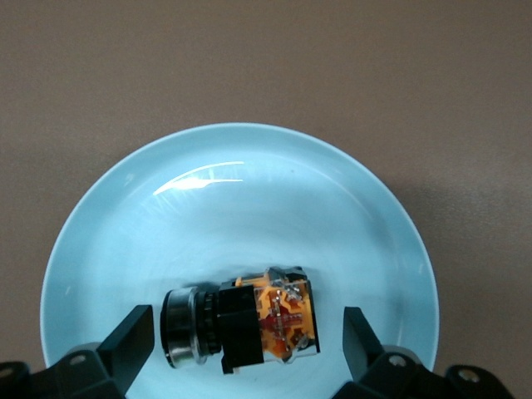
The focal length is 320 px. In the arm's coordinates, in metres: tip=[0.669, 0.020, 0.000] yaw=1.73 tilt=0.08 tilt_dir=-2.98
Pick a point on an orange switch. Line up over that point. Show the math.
Orange switch: at (242, 327)
Going straight down, the gripper lands at: (248, 324)
Gap right in the picture ≈ -0.001 m
Gap up in the picture ≈ 0.009 m
Picture right, in the arm's axes = (cos(yaw), sin(yaw)) = (cos(1.73), sin(1.73)) = (-0.159, 0.987)
Picture up, in the arm's axes = (-sin(yaw), cos(yaw)) = (-0.987, -0.159)
Move = gap right × picture right + gap up × picture up = -0.001 × (-0.159, 0.987) + 0.009 × (-0.987, -0.159) = (-0.009, -0.002) m
New position = tip + move = (0.669, 0.020) + (-0.009, -0.002) = (0.660, 0.018) m
Distance to move = √((-0.009)² + (-0.002)²) = 0.009 m
Lined up to begin with (within 0.02 m)? 0.009 < 0.02, so yes
